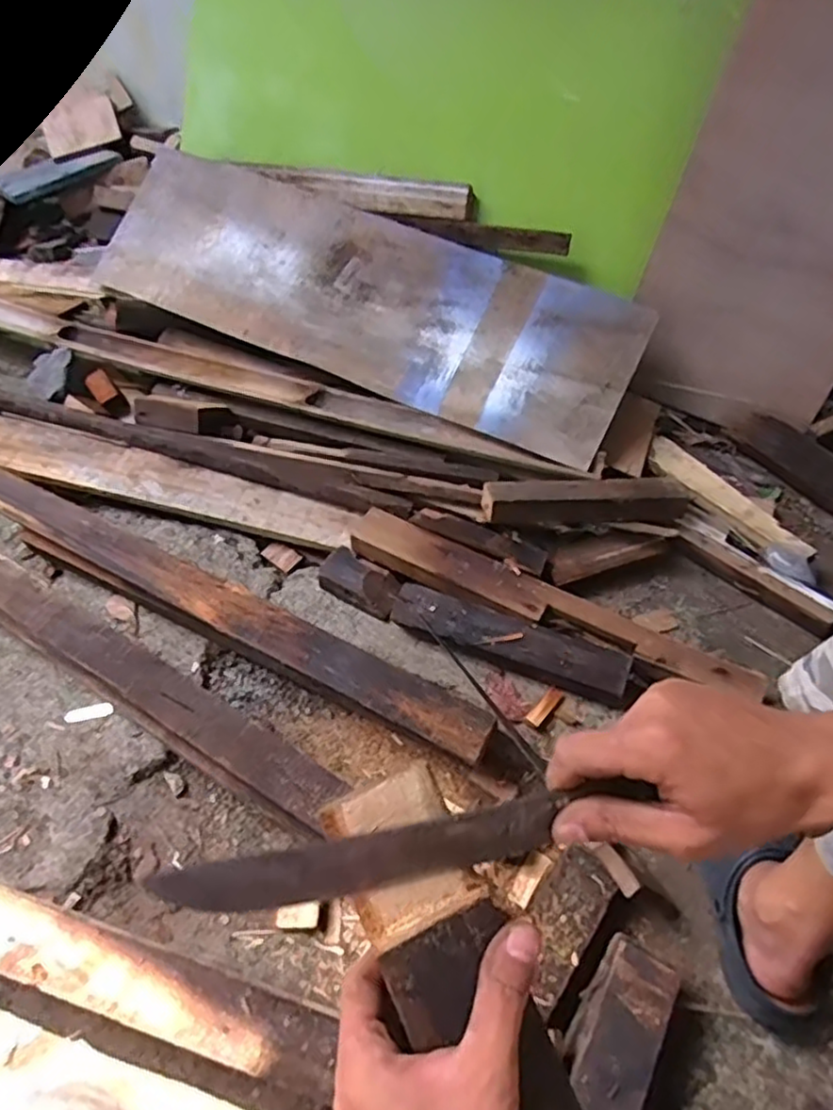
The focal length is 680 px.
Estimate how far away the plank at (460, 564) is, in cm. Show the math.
Edge pixels: (352, 524), (543, 611)
Physical size ≈ 28.9 cm
Apparent size = √((543 - 352)² + (611 - 524)²) = 210 px
Depth = focal length × physical size / apparent size = 680 × 28.9 / 210 = 93.6 cm
